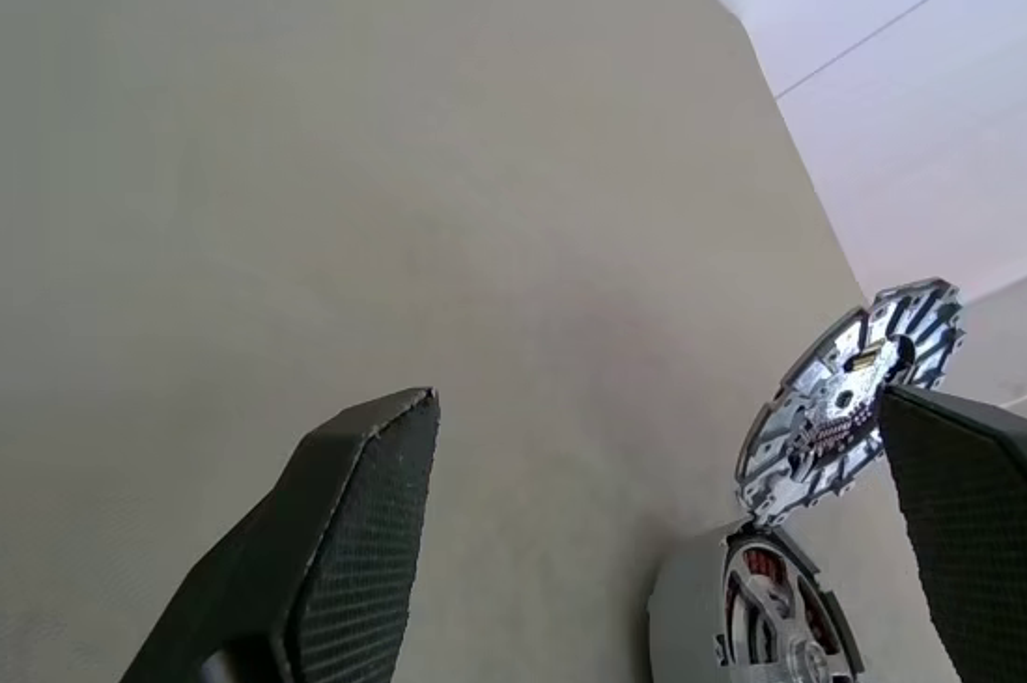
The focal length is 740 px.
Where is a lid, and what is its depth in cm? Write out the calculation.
Location: (809, 443)
Edges: (753, 513), (943, 281)
Size in pixels = √((943 − 753)² + (513 − 281)²) = 300 px
Real size ≈ 8.7 cm
Distance = focal length × real size / size in pixels = 740 × 8.7 / 300 = 21.5 cm
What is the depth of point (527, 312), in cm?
24.4
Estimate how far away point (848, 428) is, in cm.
21.0
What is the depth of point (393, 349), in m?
0.187
